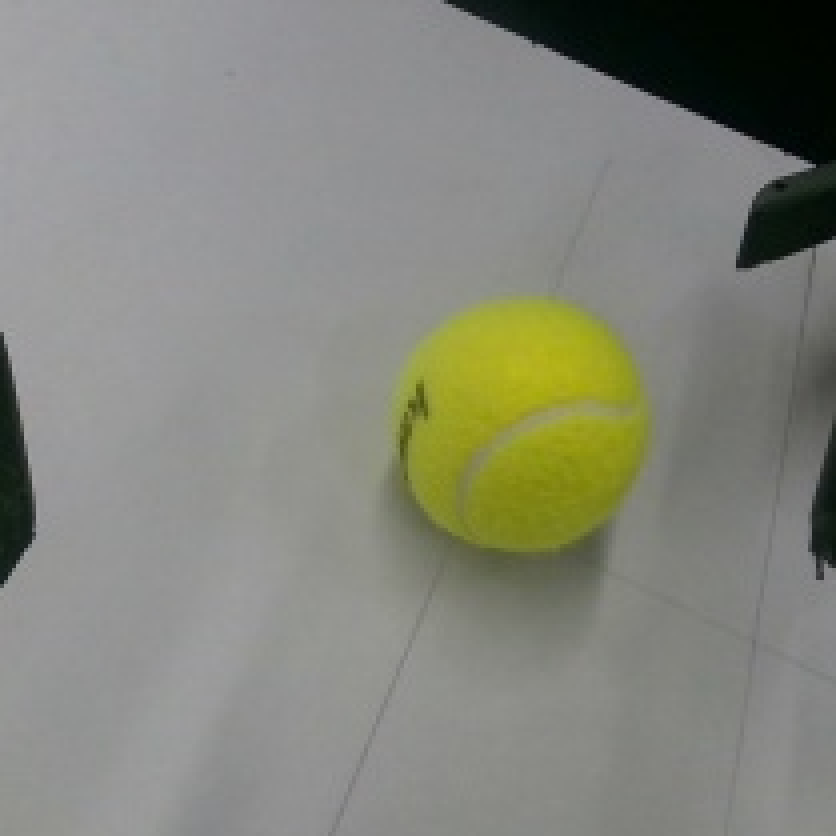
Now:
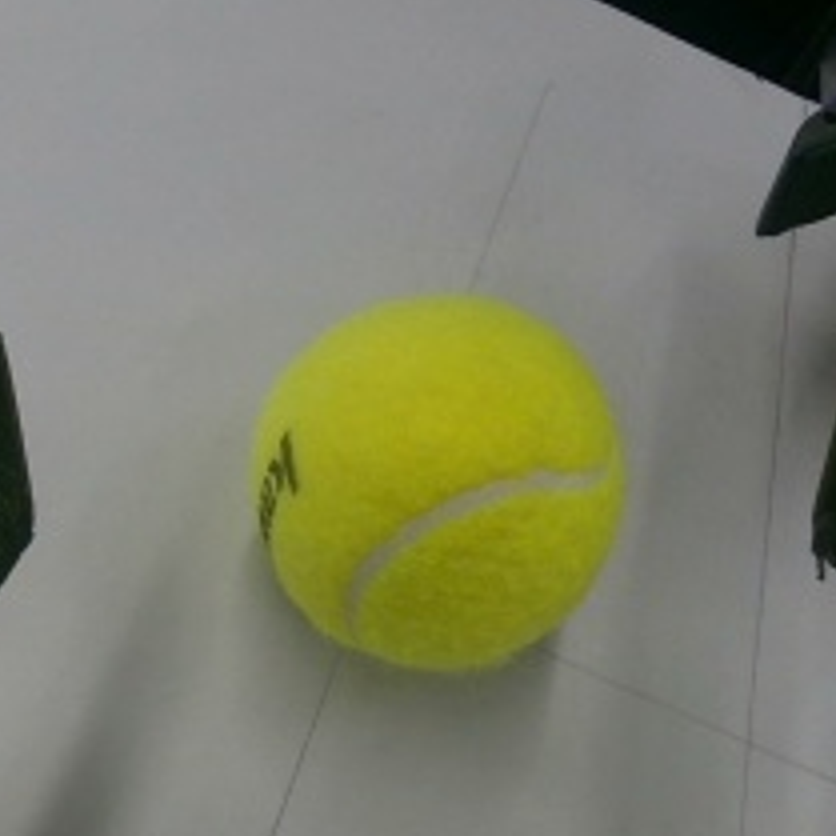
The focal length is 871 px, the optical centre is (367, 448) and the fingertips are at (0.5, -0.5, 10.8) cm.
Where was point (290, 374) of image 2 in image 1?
[420, 346]
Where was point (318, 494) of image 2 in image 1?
[442, 416]
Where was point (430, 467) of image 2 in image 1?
[515, 395]
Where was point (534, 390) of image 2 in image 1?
[583, 350]
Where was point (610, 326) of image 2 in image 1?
[651, 342]
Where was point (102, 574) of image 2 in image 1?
[282, 492]
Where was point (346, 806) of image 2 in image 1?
[452, 651]
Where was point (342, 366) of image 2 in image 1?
[457, 337]
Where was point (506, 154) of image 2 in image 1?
[573, 213]
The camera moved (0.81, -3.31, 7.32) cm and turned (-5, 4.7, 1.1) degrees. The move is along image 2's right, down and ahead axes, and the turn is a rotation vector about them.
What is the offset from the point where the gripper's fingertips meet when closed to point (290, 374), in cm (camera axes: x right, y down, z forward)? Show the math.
In image 1: (420, 346)
Lens distortion: small
Corrected for the turn = (420, 346) rotated by (5, -4.7, -1.1) degrees = (346, 268)
Parallax in y = 268 - 374 = -106 px
Pixels from centre = 268 - 448 = -180 px
Depth = (focal length × move down - pixels from centre × move ahead) / parallax = (871 × (-3.31) - (-180) × 7.32) / (-106) = (-2883.01 - (-1317.6)) / (-106) = -1565.41 / (-106) = 14.8 cm
Right of the camera = (x - centre x) × depth / focal length = (290 - 367) × 14.8 / 871 = -1.3 cm
Down from the camera = (y - centre y) × depth / focal length = (374 - 448) × 14.8 / 871 = -1.3 cm
From the fingertips = (right, down, depth) - fingertips = (-1.3, -1.3, 14.8) - (0.5, -0.5, 10.8) = (-1.8, -0.8, 4.0) cm
Between the fingers? no
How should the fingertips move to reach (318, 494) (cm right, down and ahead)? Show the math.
In image 1: (442, 416)
Lens distortion: small
Corrected for the turn = (442, 416) rotated by (5, -4.7, -1.1) degrees = (369, 339)
Parallax in y = 339 - 494 = -155 px
Pixels from centre = 339 - 448 = -109 px
Depth = (focal length × move down - pixels from centre × move ahead) / parallax = (871 × (-3.31) - (-109) × 7.32) / (-155) = (-2883.01 - (-797.88)) / (-155) = -2085.13 / (-155) = 13.5 cm
Right of the camera = (x - centre x) × depth / focal length = (318 - 367) × 13.5 / 871 = -0.8 cm
Down from the camera = (y - centre y) × depth / focal length = (494 - 448) × 13.5 / 871 = 0.7 cm
From the fingertips = (right, down, depth) - fingertips = (-0.8, 0.7, 13.5) - (0.5, -0.5, 10.8) = (-1.3, 1.2, 2.7) cm
Between the fingers? no
